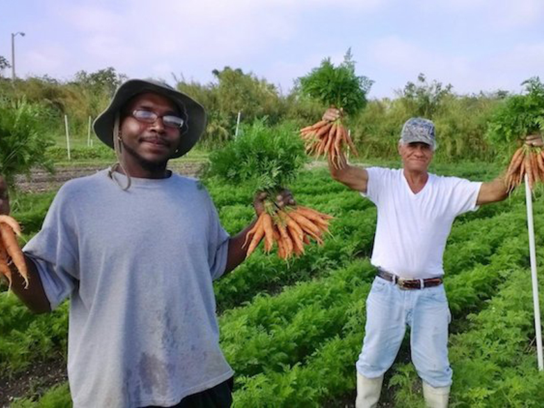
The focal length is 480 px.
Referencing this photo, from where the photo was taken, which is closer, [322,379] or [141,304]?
[141,304]

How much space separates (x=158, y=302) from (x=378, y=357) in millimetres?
2002

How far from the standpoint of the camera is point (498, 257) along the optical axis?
6626 mm

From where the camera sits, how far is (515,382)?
3524mm

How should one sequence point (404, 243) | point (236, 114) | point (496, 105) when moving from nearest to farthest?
point (404, 243) < point (496, 105) < point (236, 114)

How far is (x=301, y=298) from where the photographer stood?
17.3 feet

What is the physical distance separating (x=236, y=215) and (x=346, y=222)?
6.61ft

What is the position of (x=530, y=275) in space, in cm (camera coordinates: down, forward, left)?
(89, 587, -324)

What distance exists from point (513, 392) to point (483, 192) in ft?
5.01

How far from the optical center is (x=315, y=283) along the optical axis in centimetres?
571

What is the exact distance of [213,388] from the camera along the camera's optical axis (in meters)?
2.11

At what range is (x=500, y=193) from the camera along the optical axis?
334 cm

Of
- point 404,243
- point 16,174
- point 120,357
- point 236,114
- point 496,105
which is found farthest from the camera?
point 236,114

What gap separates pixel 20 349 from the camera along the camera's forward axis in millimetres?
4342

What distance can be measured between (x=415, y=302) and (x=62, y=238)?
231 centimetres

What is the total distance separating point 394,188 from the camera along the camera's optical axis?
11.0ft

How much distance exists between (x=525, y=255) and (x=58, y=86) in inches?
1076

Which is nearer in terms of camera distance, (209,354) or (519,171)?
(209,354)

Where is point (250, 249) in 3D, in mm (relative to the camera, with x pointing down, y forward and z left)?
(226, 2381, 106)

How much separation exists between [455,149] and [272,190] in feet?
73.8

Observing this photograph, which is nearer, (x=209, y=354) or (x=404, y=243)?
(x=209, y=354)

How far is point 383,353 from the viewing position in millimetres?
3344

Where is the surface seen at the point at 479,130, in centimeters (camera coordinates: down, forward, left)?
(-350, 2233, -984)
